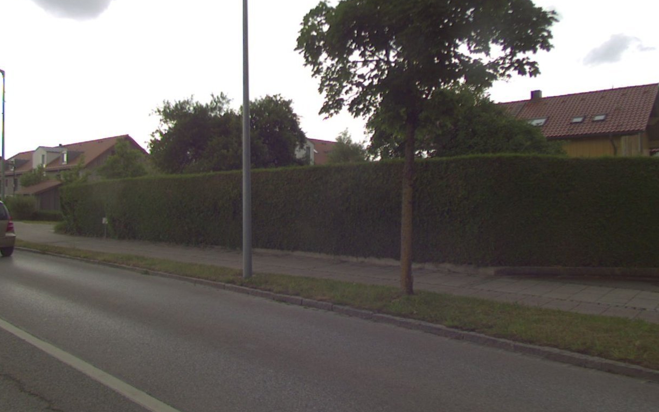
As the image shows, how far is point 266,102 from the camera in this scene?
25962 millimetres

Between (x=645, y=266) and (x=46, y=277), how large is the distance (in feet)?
37.3

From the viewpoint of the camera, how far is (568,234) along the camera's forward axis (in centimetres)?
1051

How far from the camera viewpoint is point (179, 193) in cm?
1517

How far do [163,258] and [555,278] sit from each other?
8.43 meters

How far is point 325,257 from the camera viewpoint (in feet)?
41.8

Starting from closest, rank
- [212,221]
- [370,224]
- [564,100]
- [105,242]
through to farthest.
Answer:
1. [370,224]
2. [212,221]
3. [105,242]
4. [564,100]

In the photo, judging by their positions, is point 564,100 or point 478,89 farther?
point 564,100

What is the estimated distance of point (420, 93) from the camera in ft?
25.1

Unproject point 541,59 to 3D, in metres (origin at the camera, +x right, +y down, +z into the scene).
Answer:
(2.53, -1.72, 6.77)

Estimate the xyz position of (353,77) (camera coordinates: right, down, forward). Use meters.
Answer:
(0.32, -1.75, 7.57)

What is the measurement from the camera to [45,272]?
1065cm

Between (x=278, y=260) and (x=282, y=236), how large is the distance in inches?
42.9

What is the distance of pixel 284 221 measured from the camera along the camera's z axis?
43.4 feet

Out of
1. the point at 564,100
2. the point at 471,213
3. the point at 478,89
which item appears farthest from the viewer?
the point at 564,100

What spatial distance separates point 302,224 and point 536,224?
16.5ft

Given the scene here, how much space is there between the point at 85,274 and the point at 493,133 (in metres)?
12.4

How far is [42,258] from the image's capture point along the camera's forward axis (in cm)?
1336

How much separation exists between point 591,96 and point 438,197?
2659 centimetres

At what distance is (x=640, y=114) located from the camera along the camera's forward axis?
29.1 m

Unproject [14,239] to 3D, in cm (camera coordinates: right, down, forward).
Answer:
(-769, 82, 1238)

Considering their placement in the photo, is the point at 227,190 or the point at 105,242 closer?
the point at 227,190
